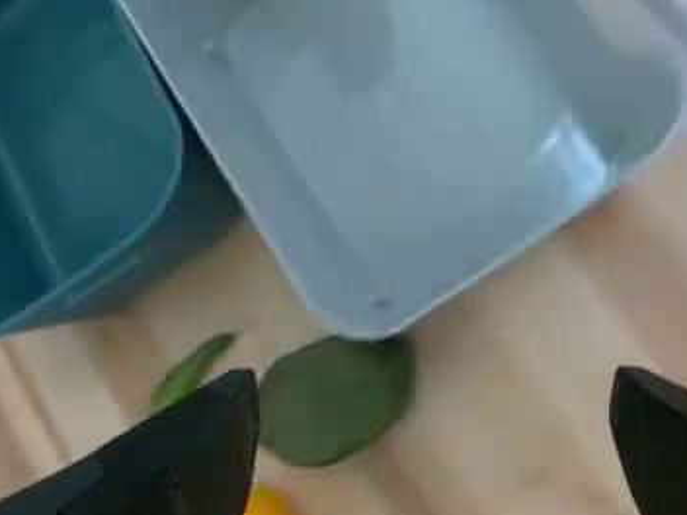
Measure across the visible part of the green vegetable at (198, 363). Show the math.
Real size: about 5.1 cm
Edge pixels: (153, 409), (228, 334)
Apparent size = sqrt((228 - 153)^2 + (409 - 334)^2) = 106 px
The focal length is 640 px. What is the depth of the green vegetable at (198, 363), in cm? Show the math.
Depth = focal length * real size / apparent size = 640 * 5.1 / 106 = 30.8 cm
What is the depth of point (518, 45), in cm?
27.5
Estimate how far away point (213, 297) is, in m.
0.307
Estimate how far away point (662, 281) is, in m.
0.256
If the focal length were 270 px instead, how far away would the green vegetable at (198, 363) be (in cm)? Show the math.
Depth = focal length * real size / apparent size = 270 * 5.1 / 106 = 13.0 cm
